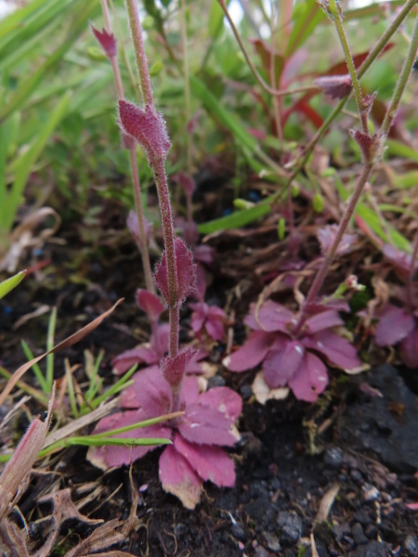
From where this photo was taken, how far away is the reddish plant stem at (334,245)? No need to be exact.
About 11 centimetres.

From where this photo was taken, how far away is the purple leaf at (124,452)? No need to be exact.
About 11 centimetres.

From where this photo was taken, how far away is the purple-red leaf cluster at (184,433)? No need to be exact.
About 11 centimetres.

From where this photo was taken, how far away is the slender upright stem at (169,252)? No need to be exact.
About 9 centimetres.

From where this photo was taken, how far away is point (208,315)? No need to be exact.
About 13 centimetres.

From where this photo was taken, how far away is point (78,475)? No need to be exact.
About 11 centimetres.

